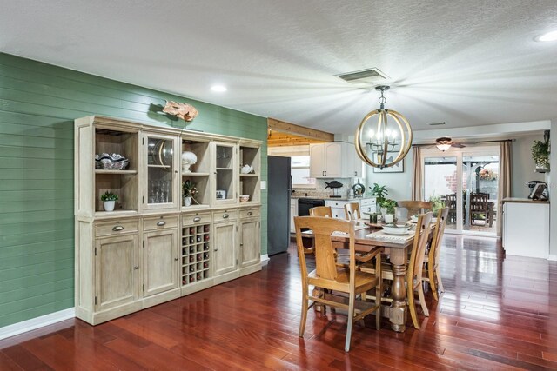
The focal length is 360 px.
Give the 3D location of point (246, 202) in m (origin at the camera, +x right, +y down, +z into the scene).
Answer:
(-0.46, 0.24, 5.09)

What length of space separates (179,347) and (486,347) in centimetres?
244

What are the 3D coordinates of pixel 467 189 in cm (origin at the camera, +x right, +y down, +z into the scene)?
(449, 10, 844)

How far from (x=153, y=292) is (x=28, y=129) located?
1.95 m

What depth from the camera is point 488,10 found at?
87.3 inches

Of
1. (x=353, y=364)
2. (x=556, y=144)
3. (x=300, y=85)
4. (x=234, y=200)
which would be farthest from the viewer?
(x=556, y=144)

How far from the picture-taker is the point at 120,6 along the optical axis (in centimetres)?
217

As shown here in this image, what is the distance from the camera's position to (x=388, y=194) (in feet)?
30.4

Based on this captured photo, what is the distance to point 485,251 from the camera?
21.6 feet

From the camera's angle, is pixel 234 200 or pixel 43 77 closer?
pixel 43 77

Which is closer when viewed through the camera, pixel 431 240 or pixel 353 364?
pixel 353 364

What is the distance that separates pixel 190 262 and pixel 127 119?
1771 millimetres

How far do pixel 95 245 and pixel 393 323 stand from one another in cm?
279

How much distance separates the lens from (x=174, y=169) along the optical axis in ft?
13.0

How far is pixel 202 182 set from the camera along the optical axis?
4.52m

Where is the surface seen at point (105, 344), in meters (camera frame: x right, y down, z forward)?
(-1.40, 1.29, 2.88)

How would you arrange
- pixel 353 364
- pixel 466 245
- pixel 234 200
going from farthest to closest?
pixel 466 245
pixel 234 200
pixel 353 364

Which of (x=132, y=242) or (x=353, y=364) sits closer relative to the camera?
(x=353, y=364)

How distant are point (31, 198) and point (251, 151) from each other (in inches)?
112

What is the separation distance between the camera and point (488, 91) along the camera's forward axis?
4.18m

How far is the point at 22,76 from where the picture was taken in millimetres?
3113

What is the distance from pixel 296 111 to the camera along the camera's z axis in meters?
5.42

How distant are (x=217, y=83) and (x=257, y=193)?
73.6 inches
